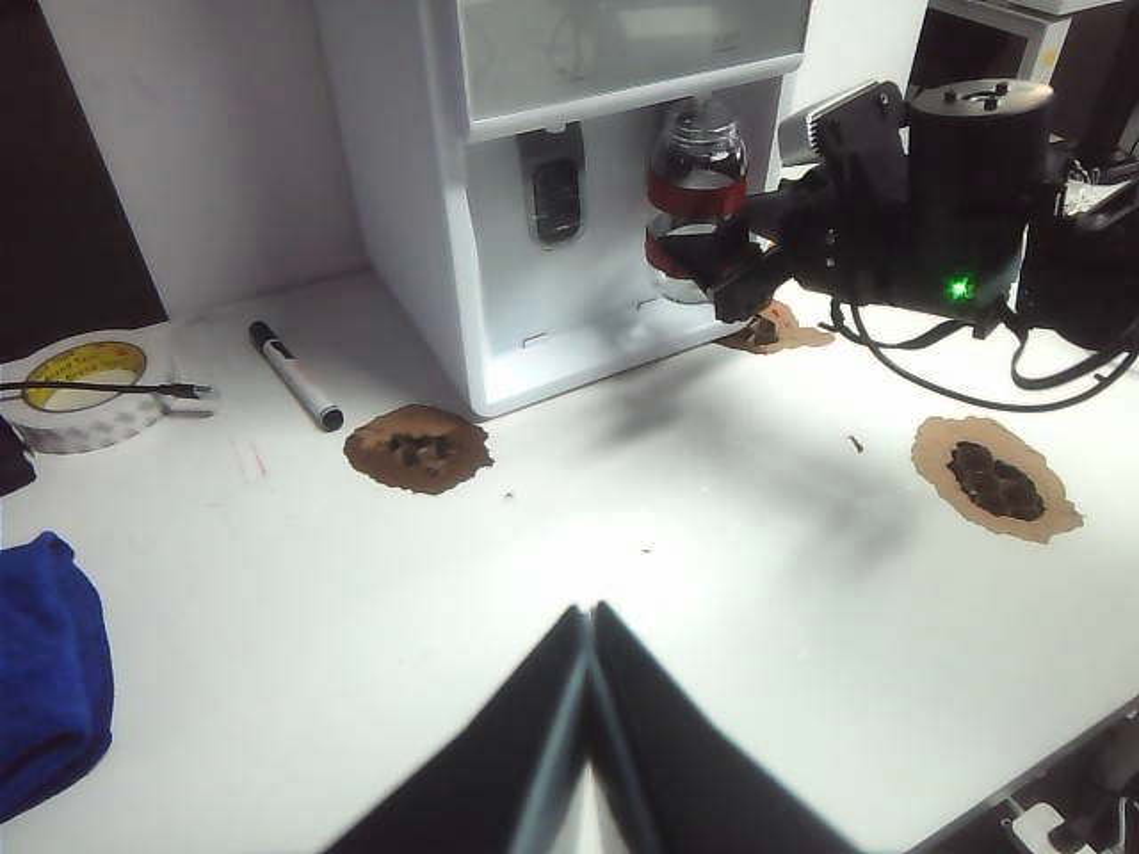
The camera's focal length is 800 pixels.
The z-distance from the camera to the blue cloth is 41.0 centimeters.
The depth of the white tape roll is 57.1 centimeters.
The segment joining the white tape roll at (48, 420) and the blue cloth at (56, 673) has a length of 23.5 centimeters.
